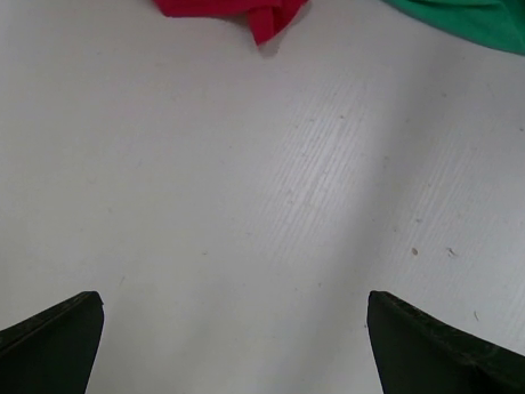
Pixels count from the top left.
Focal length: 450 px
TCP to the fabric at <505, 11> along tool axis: 11.1 in
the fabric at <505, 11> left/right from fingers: right: 8.2 in
